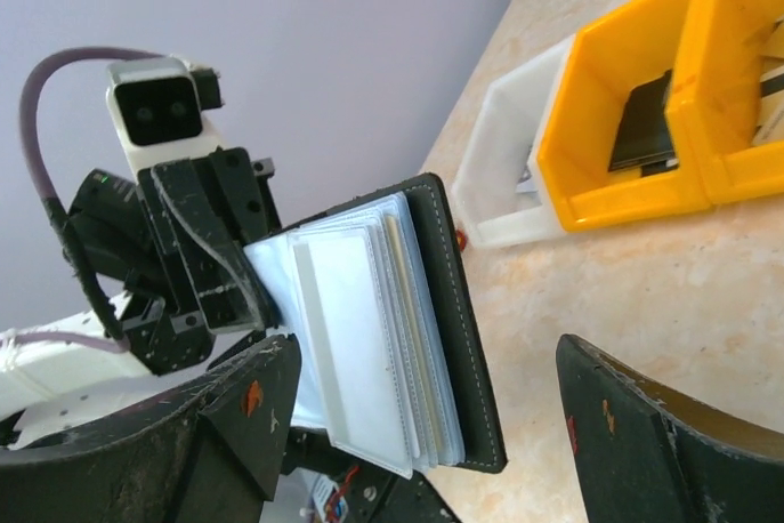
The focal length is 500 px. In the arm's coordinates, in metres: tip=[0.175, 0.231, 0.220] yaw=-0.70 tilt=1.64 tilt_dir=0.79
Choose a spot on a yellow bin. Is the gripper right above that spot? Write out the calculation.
Yellow bin: pixel (627, 46)
Where the gripper would land: (477, 373)
Offset right in the image ≈ 0.087 m
Offset up in the image ≈ 0.344 m
Image right, in the arm's axes = (cos(yaw), sin(yaw)) = (cos(-0.70), sin(-0.70)) = (0.765, -0.644)
Image up, in the arm's axes = (-sin(yaw), cos(yaw)) = (0.644, 0.765)
Move = offset right · image right + offset up · image up = 0.087 · (0.765, -0.644) + 0.344 · (0.644, 0.765) = (0.288, 0.207) m
Goal = tip + move = (0.175, 0.231) + (0.288, 0.207) = (0.463, 0.438) m
Distance to move = √(0.288² + 0.207²) = 0.355 m
Lined up (within 0.02 m)? 0.355 ≥ 0.02, so no
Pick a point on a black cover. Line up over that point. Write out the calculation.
Black cover: pixel (421, 187)
Where the gripper would land: (477, 373)
Offset right in the image ≈ 0.021 m, after correcting for the viewing angle (in raw pixels, the point is left of the landing spot)
Offset up in the image ≈ 0.042 m
Image right, in the arm's axes = (cos(yaw), sin(yaw)) = (cos(-0.70), sin(-0.70)) = (0.765, -0.644)
Image up, in the arm's axes = (-sin(yaw), cos(yaw)) = (0.644, 0.765)
Move = offset right · image right + offset up · image up = 0.021 · (0.765, -0.644) + 0.042 · (0.644, 0.765) = (0.043, 0.019) m
Goal = tip + move = (0.175, 0.231) + (0.043, 0.019) = (0.218, 0.250) m
Distance to move = √(0.043² + 0.019²) = 0.047 m
Lined up already (within 0.02 m)? 0.047 ≥ 0.02, so no
